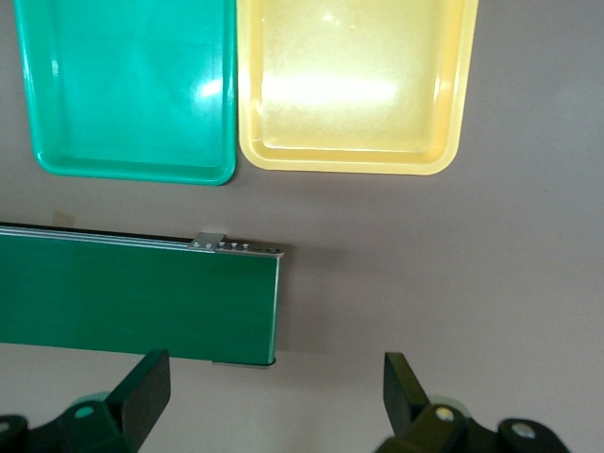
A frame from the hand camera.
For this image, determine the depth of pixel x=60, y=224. Approx. 50.0 cm.
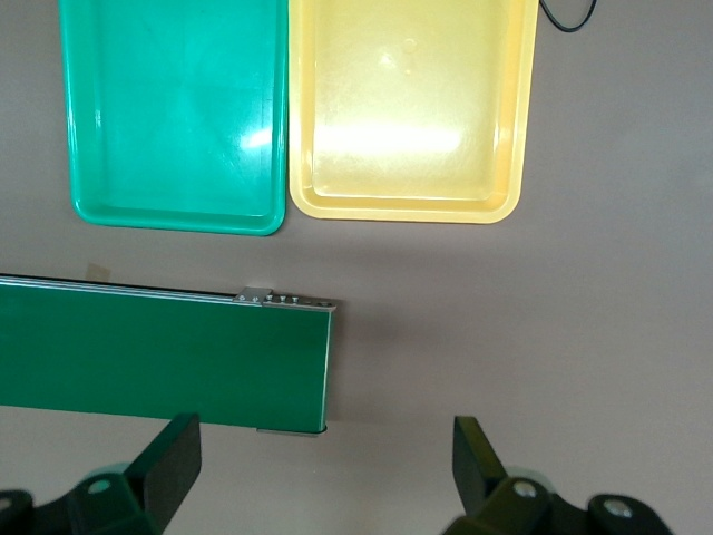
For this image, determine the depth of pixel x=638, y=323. Approx. 54.7 cm.
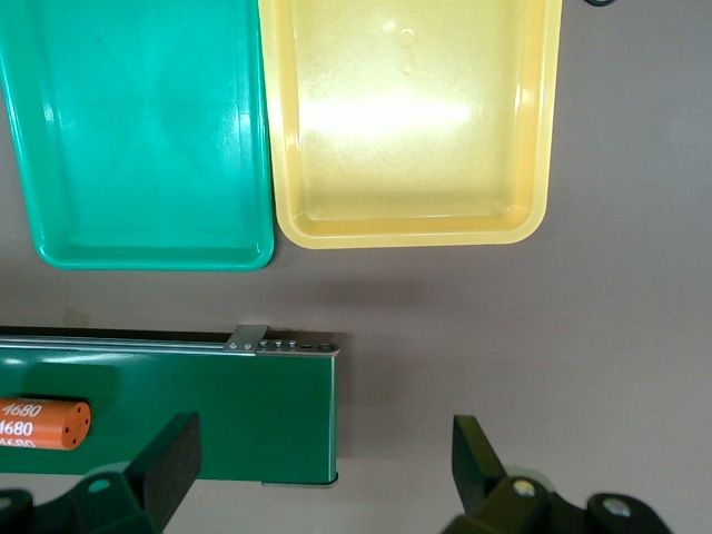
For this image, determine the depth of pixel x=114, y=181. Approx. 45.0 cm.
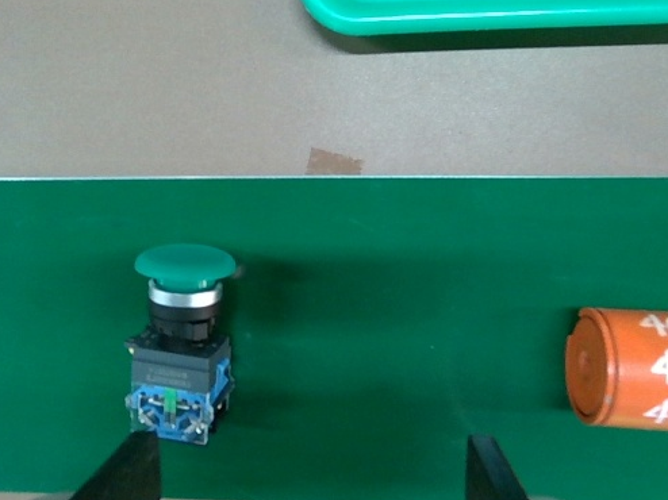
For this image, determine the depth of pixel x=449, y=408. Approx. 22.6 cm.
